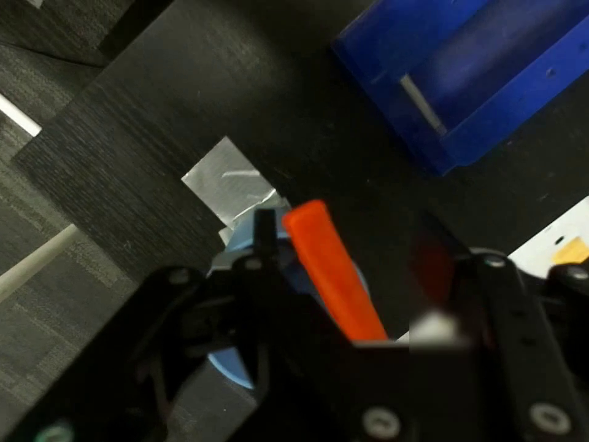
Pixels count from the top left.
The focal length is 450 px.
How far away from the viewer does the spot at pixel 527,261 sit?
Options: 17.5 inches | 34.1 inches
34.1 inches
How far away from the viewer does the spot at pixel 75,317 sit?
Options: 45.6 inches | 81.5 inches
45.6 inches
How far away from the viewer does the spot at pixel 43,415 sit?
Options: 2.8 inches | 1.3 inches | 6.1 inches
2.8 inches
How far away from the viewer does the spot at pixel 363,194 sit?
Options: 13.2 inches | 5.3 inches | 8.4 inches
13.2 inches
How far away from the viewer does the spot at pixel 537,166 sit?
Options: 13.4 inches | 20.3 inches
13.4 inches
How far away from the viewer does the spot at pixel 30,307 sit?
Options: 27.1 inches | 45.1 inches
45.1 inches
